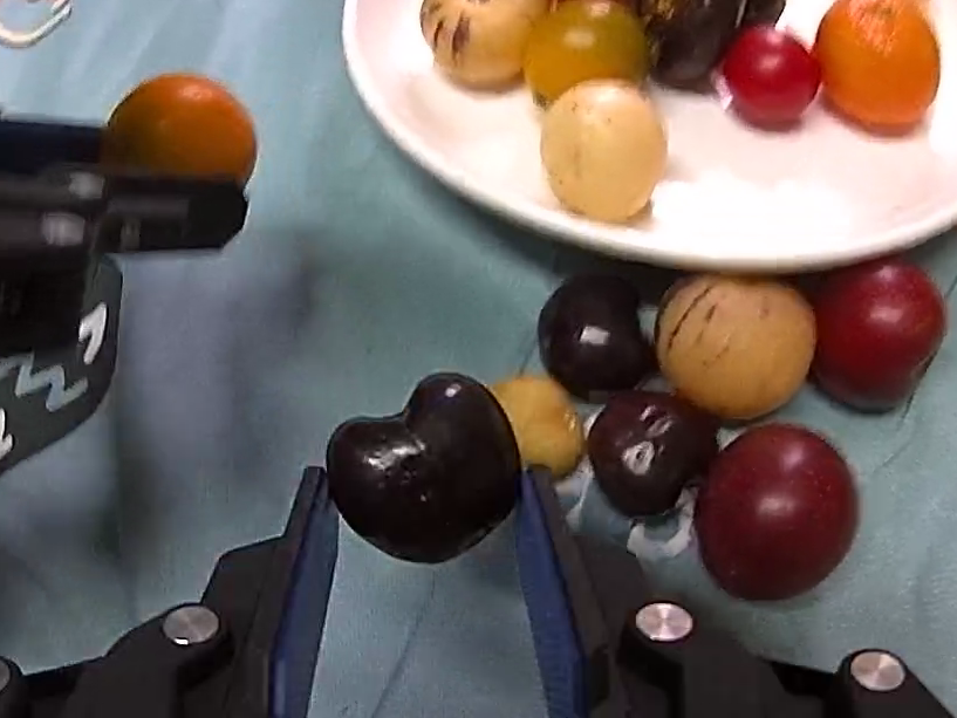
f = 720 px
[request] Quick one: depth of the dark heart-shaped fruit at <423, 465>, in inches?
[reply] 4.3
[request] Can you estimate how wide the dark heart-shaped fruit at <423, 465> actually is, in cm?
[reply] 3.1
